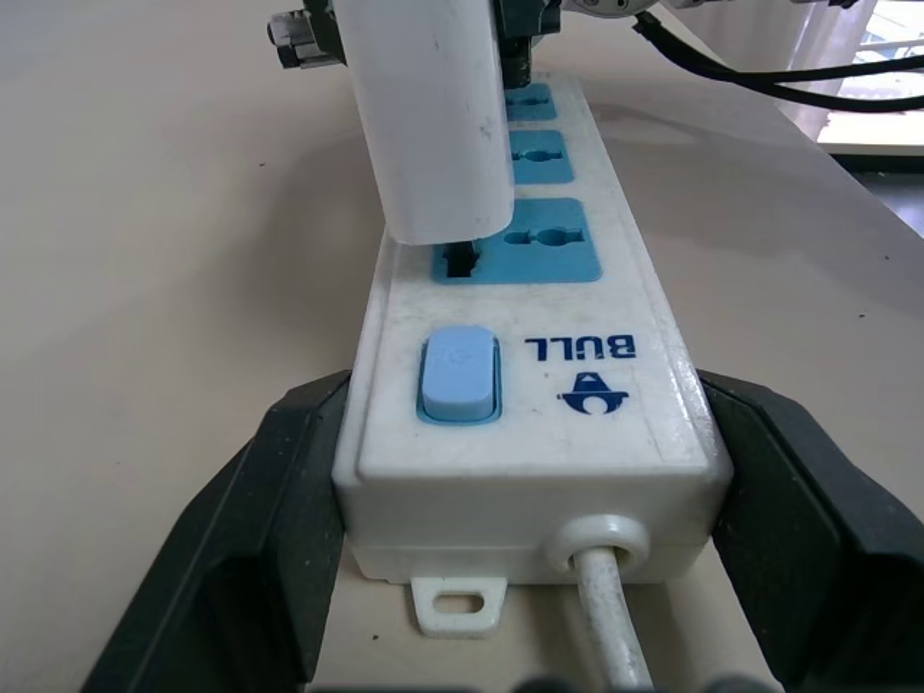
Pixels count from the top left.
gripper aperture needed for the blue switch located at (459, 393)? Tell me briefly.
The blue switch located at (459, 393) measures 1.1cm across.
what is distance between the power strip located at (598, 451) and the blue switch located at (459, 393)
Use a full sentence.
The distance of the power strip located at (598, 451) from the blue switch located at (459, 393) is about 2.1cm.
